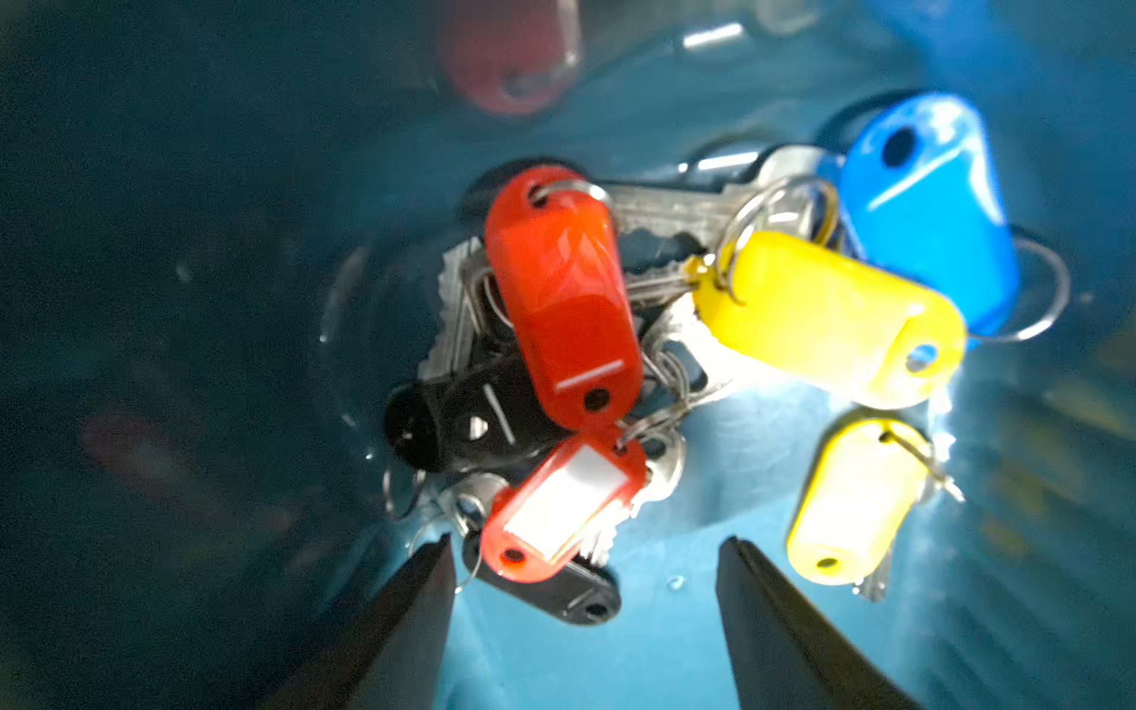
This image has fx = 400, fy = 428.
To fit around the red-tagged key near <550, 242>, the fingers should spread 21 millimetres.
Based on the photo, the length of the red-tagged key near <550, 242> is estimated at 47 millimetres.
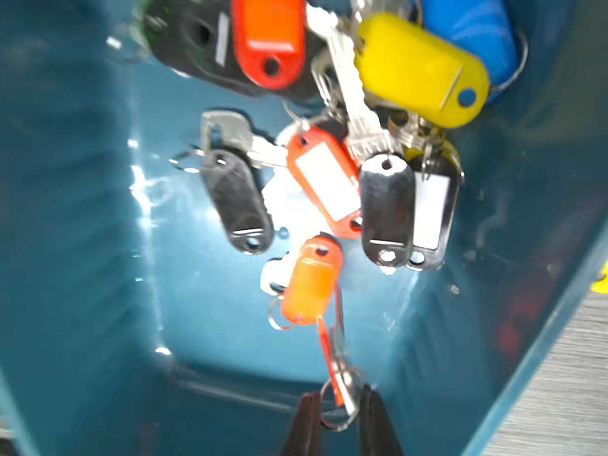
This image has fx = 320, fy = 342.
Based on the photo, the length of the yellow-tagged key near <425, 74> is estimated at 42 millimetres.
